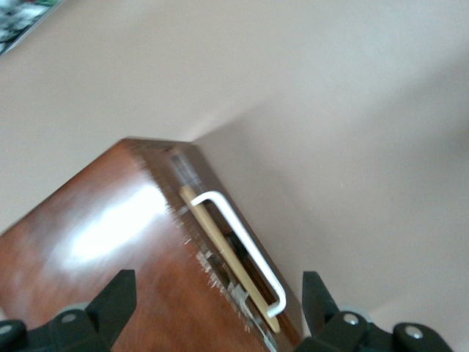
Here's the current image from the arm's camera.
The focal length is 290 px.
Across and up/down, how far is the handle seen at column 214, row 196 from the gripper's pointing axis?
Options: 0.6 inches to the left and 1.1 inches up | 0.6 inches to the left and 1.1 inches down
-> 0.6 inches to the left and 1.1 inches up
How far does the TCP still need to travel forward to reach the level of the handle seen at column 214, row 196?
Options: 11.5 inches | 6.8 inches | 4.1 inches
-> 6.8 inches
